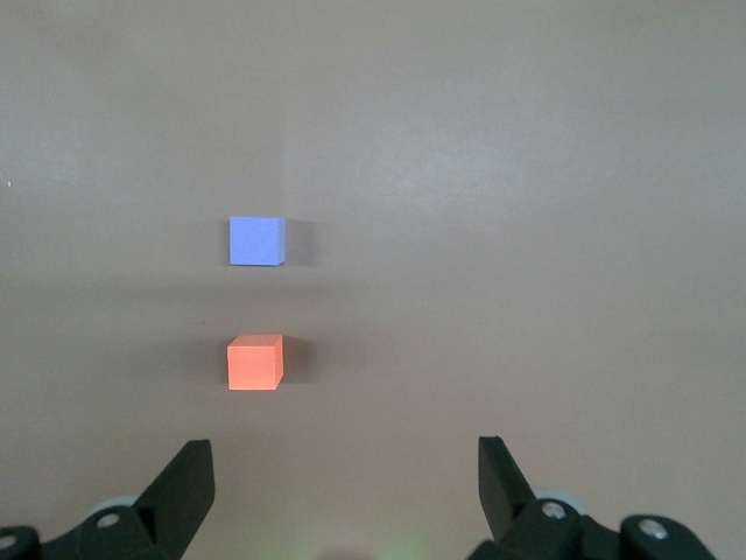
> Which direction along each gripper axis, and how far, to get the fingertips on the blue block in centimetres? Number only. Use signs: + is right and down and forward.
(-13.5, -6.7, 42.2)
